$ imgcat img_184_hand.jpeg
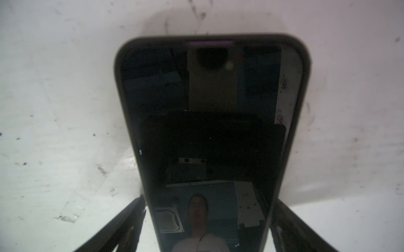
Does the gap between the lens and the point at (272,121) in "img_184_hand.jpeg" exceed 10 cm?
no
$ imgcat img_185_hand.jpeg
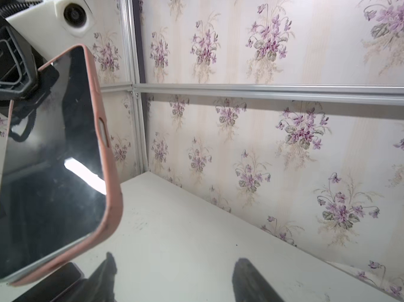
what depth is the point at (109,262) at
~8.9 cm
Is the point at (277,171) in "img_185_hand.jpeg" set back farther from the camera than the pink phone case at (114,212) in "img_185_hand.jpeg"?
yes
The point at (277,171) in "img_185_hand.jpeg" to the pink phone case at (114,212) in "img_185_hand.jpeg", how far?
~59.4 cm
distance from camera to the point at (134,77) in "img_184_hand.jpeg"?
~6.3 cm
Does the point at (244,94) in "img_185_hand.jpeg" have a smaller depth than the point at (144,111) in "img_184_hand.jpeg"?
no
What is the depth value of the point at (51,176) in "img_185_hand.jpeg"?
~9.7 cm
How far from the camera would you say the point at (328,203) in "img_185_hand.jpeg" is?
~55.7 cm
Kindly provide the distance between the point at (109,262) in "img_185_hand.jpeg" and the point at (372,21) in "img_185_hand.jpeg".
~58.5 cm
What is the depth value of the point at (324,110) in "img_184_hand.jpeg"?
~6.7 cm
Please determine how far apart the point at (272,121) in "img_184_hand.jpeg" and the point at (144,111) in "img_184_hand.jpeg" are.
~6.1 cm
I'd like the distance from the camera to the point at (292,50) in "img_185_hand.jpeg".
~53.8 cm
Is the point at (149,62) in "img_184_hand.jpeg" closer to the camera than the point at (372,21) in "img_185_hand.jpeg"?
yes
